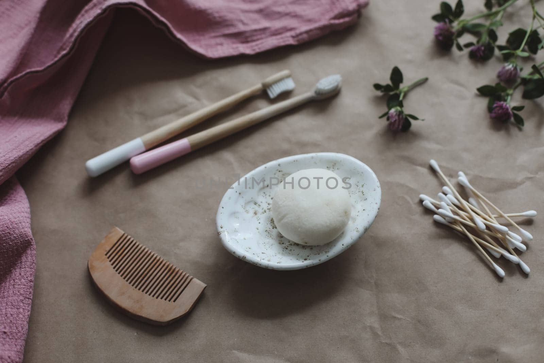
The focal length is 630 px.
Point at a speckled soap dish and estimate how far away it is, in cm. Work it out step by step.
Pixel: (258, 221)
Edge pixels: (219, 234), (379, 186)
Span in the image = √((379 - 219)² + (234 - 186)²) = 167 px
Physical span ≈ 12.2 cm
Depth = focal length · physical span / span in the image = 630 · 12.2 / 167 = 46.0 cm
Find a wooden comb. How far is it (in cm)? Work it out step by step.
Pixel: (142, 280)
Edge pixels: (94, 252), (190, 310)
Span in the image = √((190 - 94)² + (310 - 252)²) = 112 px
Physical span ≈ 8.2 cm
Depth = focal length · physical span / span in the image = 630 · 8.2 / 112 = 46.1 cm
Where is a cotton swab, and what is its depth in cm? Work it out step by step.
Pixel: (478, 239)
Edge pixels: (434, 215), (516, 260)
Span in the image = √((516 - 434)² + (260 - 215)²) = 94 px
Physical span ≈ 7.0 cm
Depth = focal length · physical span / span in the image = 630 · 7.0 / 94 = 46.9 cm
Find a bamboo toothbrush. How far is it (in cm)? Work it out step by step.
Pixel: (230, 127)
Edge pixels: (130, 167), (341, 82)
Span in the image = √((341 - 130)² + (167 - 82)²) = 227 px
Physical span ≈ 18.6 cm
Depth = focal length · physical span / span in the image = 630 · 18.6 / 227 = 51.6 cm
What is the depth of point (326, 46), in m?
0.574
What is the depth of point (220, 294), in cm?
46.6
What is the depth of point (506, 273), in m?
0.469
